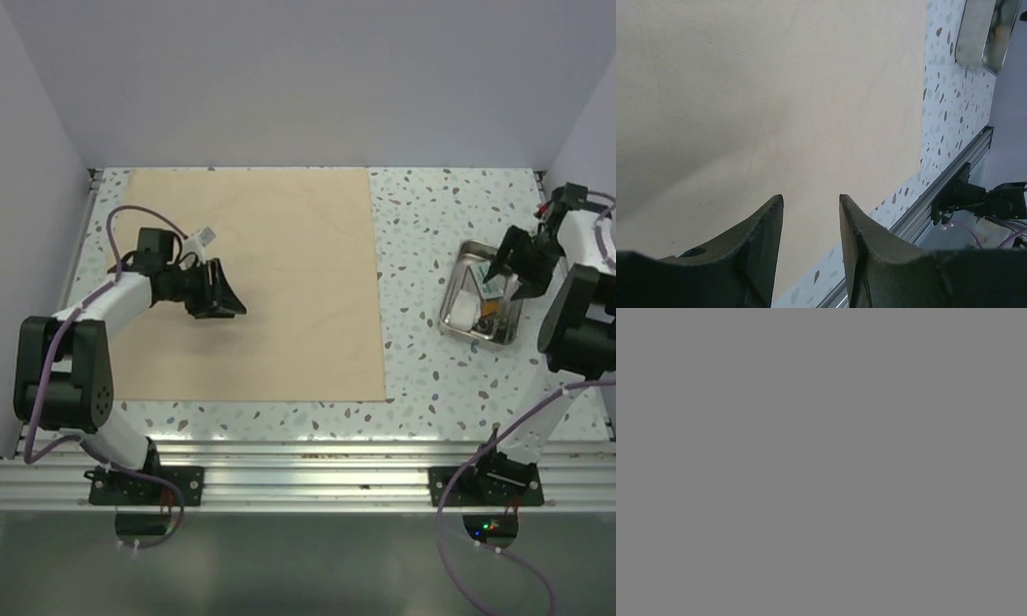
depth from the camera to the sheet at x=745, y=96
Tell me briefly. Roughly 7.1 inches.
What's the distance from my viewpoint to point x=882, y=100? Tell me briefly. Close to 12.0 inches.
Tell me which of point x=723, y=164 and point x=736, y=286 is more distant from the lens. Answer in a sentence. Point x=723, y=164 lies farther out.
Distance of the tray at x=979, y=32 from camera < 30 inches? yes
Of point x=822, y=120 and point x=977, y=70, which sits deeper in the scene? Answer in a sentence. Point x=977, y=70 lies farther out.
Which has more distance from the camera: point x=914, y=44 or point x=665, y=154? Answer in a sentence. The farther one is point x=914, y=44.
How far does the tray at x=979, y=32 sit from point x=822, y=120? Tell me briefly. Looks like 13.2 inches.
